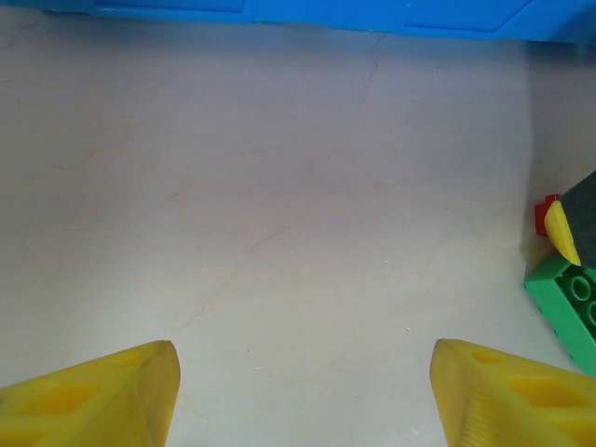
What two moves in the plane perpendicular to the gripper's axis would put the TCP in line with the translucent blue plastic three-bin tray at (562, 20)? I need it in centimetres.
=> right by 15.2, up by 8.7
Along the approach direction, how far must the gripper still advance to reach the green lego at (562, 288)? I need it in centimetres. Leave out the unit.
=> 9.4
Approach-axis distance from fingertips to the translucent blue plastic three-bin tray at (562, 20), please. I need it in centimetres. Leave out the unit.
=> 17.6
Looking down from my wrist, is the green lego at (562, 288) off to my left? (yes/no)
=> no
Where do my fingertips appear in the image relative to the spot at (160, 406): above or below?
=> above
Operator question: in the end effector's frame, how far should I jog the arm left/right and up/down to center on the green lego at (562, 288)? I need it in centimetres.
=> right by 14.1, down by 4.5
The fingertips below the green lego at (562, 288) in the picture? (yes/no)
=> yes
